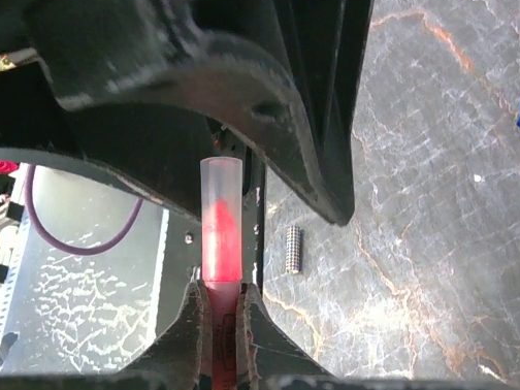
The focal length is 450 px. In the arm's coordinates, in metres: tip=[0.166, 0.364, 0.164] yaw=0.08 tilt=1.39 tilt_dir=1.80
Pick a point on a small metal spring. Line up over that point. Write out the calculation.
Small metal spring: at (293, 249)
Going straight down, the gripper lands at: (228, 292)
Gap right in the picture ≈ -0.064 m, after correcting for the viewing angle (in raw pixels, the point is right of the landing spot)
Gap up in the picture ≈ 0.089 m
Picture right, in the arm's axes = (cos(yaw), sin(yaw)) = (cos(0.08), sin(0.08)) = (0.997, 0.080)
Picture up, in the arm's axes = (-sin(yaw), cos(yaw)) = (-0.080, 0.997)
Move = gap right × picture right + gap up × picture up = -0.064 × (0.997, 0.080) + 0.089 × (-0.080, 0.997) = (-0.071, 0.084) m
Target = tip + move = (0.166, 0.364) + (-0.071, 0.084) = (0.095, 0.448) m
Distance to move = √((-0.071)² + 0.084²) = 0.110 m
Already lined up (within 0.02 m)? 0.110 ≥ 0.02, so no
